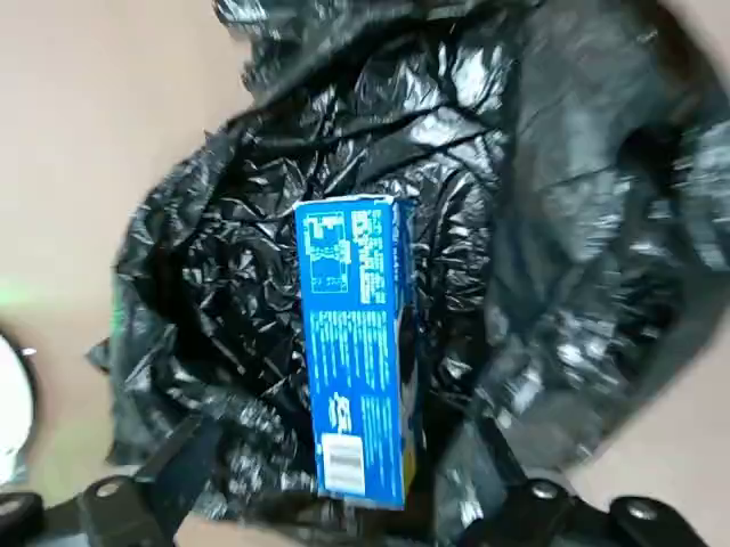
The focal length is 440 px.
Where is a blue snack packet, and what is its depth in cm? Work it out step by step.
Pixel: (354, 341)
Edges: (353, 195), (353, 505)
Span in pixels = 505 - 195 = 310 px
True span ≈ 18.2 cm
Depth = focal length × true span / span in pixels = 440 × 18.2 / 310 = 25.8 cm
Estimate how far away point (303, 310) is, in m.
0.25
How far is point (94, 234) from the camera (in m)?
0.36
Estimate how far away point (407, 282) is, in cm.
26.1
